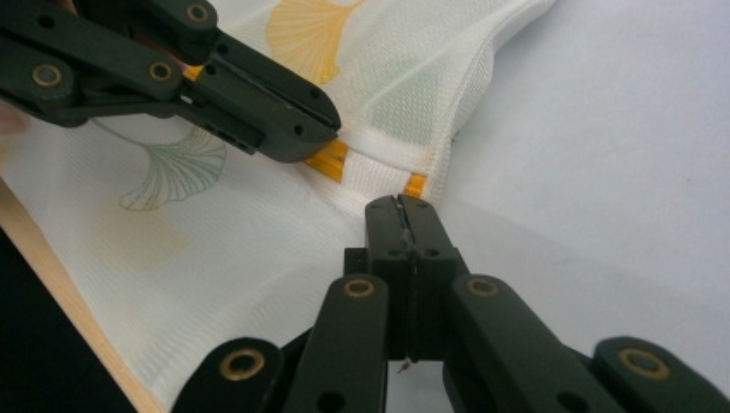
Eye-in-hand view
1. From where this photo was taken, how far away is point 288,233?
(A) 3.4 inches
(B) 5.0 inches
(C) 11.0 inches
(D) 7.4 inches
(B) 5.0 inches
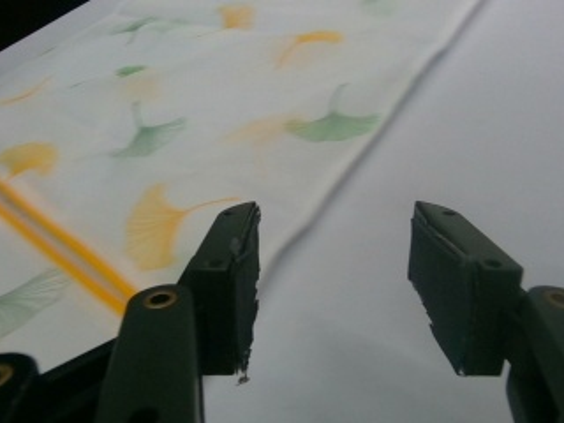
2. From where this photo was taken, how far away is point 487,326?
(A) 2.7 inches
(B) 7.7 inches
(C) 12.8 inches
(D) 4.6 inches
(A) 2.7 inches
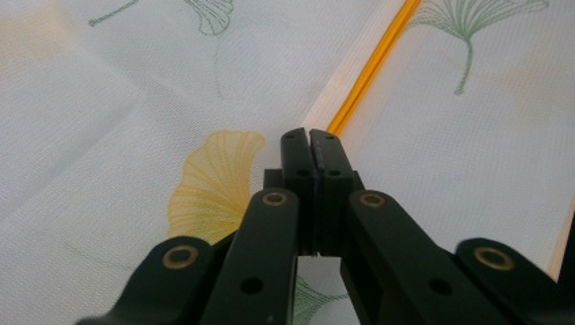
3. From where this photo was taken, how far away is point 479,68?
(A) 13.3 inches
(B) 3.7 inches
(C) 8.7 inches
(D) 5.7 inches
(D) 5.7 inches
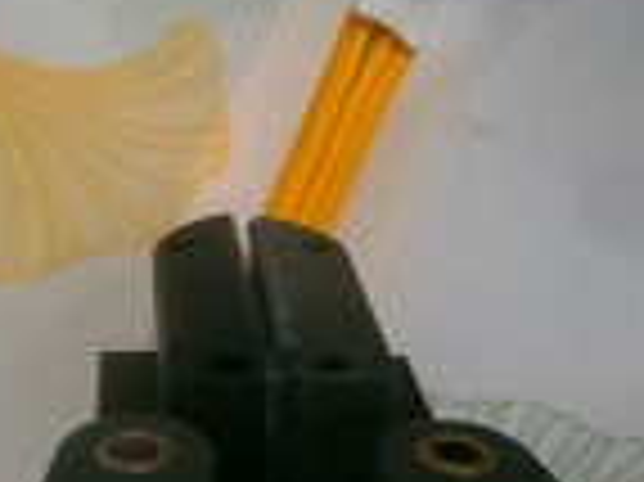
4. From where this photo was taken, how far away is point 542,20?
(A) 9.9 inches
(B) 5.8 inches
(B) 5.8 inches
